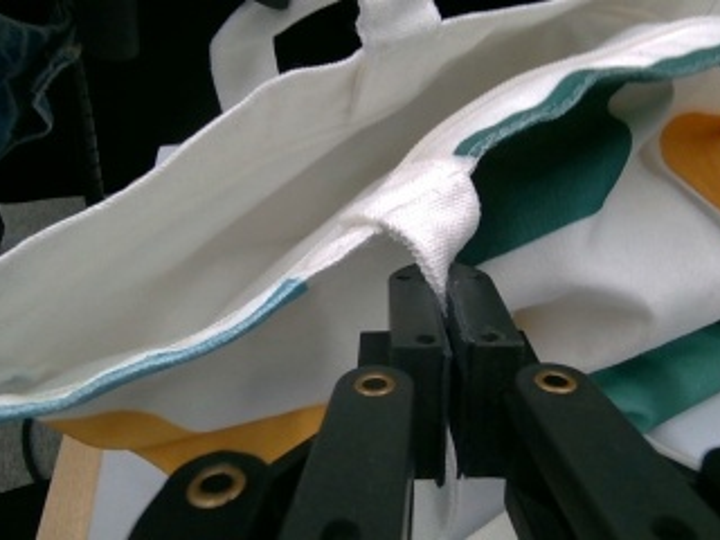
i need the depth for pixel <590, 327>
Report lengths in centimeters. 16.7 centimeters from the camera.
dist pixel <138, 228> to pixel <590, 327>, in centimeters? Roughly 15.3 centimeters in a straight line.
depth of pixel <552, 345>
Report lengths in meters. Pixel <552, 345> sits about 0.173 meters away.
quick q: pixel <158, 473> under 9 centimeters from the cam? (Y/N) N
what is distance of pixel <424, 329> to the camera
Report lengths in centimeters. That's 8.2 centimeters.
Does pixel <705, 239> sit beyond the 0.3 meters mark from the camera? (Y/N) N
